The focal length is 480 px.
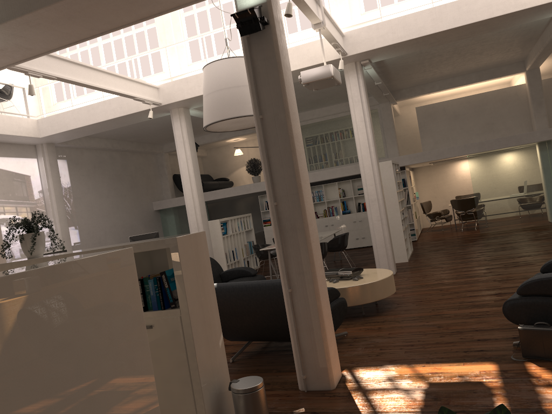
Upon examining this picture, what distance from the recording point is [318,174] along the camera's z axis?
17.1 m

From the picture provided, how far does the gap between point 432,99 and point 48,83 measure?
1472cm

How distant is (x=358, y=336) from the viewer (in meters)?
6.85

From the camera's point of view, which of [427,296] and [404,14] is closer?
[427,296]

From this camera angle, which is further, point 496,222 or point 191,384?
point 496,222

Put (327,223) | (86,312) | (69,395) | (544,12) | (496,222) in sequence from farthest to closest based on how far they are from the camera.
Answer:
(327,223)
(496,222)
(544,12)
(86,312)
(69,395)

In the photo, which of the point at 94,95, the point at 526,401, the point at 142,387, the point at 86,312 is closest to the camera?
the point at 86,312

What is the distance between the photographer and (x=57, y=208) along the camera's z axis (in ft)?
47.1

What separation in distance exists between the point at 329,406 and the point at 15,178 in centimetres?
1216

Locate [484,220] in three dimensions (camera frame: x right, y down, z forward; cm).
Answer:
(687, 44, 1575)

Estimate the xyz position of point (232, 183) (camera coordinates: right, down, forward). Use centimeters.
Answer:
(-212, -116, 2309)

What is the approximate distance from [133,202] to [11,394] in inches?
648

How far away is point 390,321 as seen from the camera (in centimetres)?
735

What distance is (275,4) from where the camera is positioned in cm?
522

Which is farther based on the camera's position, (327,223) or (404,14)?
(327,223)

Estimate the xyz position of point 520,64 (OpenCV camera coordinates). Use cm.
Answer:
(796, -464, 1556)

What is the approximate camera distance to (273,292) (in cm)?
587

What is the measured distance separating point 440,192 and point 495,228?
4877 millimetres

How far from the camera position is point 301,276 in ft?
16.8

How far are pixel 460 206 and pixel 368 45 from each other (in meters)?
8.91

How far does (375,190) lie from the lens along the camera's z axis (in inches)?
434

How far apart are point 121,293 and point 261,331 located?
10.2 feet

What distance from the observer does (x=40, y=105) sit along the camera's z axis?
14.7 meters
